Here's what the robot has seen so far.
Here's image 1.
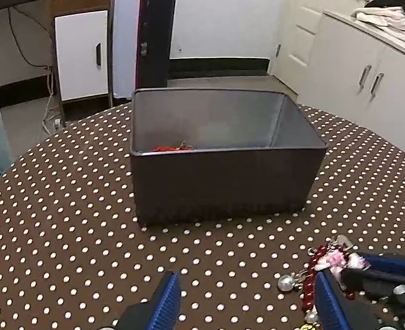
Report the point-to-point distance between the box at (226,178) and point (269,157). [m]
0.032 metres.
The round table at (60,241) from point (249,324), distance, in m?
0.144 metres.
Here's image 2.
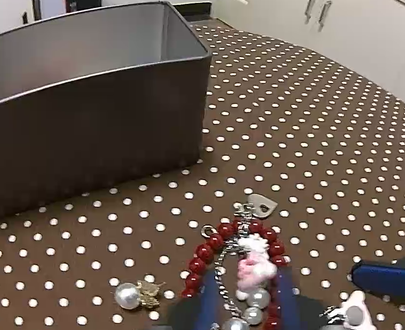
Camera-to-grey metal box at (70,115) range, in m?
0.117 metres.
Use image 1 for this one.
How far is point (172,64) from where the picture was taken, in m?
2.193 metres.
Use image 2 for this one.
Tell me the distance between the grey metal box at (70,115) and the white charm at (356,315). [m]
0.153 metres.
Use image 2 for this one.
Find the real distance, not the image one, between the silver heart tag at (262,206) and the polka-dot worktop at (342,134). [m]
0.099 metres.
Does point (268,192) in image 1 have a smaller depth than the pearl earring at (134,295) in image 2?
No.
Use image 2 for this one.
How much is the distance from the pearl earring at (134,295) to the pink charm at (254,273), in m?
0.052 metres.
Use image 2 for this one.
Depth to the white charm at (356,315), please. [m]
0.110 metres.
